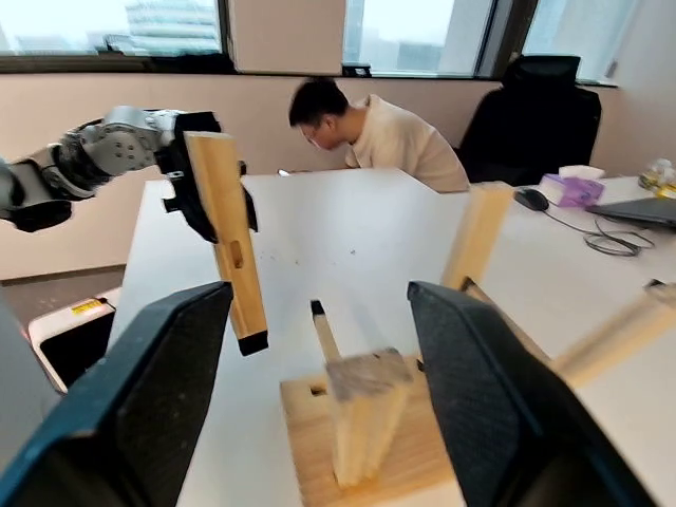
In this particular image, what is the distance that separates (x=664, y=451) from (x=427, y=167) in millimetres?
1002

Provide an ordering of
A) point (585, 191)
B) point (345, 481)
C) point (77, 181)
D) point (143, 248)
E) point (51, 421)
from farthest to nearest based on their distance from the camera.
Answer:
point (585, 191) → point (143, 248) → point (77, 181) → point (345, 481) → point (51, 421)

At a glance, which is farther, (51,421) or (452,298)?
(452,298)

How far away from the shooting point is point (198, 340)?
0.255 feet

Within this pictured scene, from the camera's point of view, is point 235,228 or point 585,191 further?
point 585,191

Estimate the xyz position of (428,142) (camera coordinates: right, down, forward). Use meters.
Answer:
(0.335, -0.452, 1.121)

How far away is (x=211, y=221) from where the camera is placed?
0.299 m

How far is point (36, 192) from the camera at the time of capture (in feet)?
1.134

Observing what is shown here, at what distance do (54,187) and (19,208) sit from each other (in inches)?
1.59

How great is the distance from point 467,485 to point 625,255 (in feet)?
2.683

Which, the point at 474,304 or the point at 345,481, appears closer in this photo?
the point at 474,304

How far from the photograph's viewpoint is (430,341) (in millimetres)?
88

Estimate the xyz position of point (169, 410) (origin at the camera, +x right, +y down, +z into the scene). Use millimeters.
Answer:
(-33, 28, 65)

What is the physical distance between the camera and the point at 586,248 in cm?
66.5

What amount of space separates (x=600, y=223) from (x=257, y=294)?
0.847m

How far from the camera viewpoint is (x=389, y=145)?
42.73 inches

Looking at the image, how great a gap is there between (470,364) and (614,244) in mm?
850

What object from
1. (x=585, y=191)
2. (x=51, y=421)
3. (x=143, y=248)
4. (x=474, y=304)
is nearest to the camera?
(x=51, y=421)

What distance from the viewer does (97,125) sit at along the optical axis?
0.346 meters

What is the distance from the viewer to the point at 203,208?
300mm

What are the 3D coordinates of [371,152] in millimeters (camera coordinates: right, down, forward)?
(135, -414, 1116)

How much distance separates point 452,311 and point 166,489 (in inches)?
2.81

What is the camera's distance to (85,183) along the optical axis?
0.360 meters
